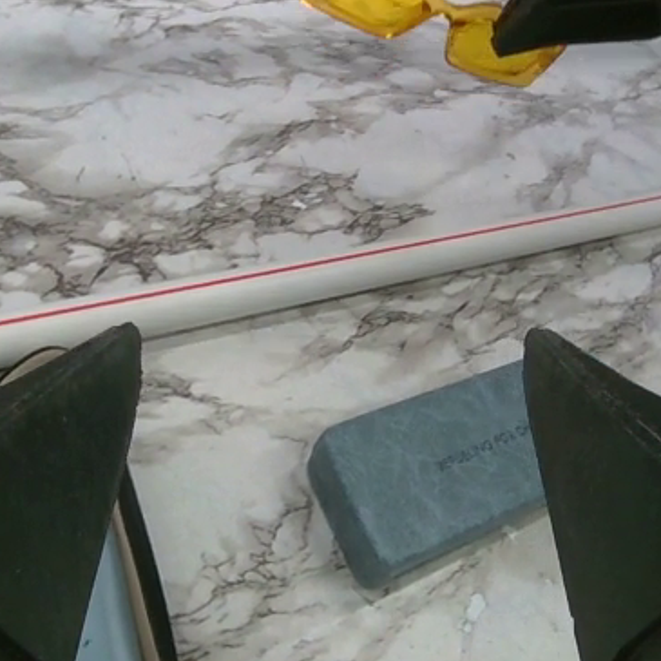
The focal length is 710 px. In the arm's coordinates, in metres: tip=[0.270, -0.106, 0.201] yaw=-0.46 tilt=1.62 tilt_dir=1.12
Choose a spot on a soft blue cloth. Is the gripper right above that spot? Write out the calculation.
Soft blue cloth: at (109, 645)
Where the gripper would land: (214, 612)
Gap right in the picture ≈ -0.036 m
Gap up in the picture ≈ -0.024 m
Picture right, in the arm's axes = (cos(yaw), sin(yaw)) = (cos(-0.46), sin(-0.46)) = (0.896, -0.444)
Picture up, in the arm's axes = (-sin(yaw), cos(yaw)) = (0.444, 0.896)
Move = gap right · picture right + gap up · picture up = -0.036 · (0.896, -0.444) + (-0.024) · (0.444, 0.896) = (-0.043, -0.006) m
Target = tip + move = (0.270, -0.106) + (-0.043, -0.006) = (0.227, -0.112) m
Length of the move = √((-0.043)² + (-0.006)²) = 0.043 m
Lined up (within 0.02 m)? 0.043 ≥ 0.02, so no
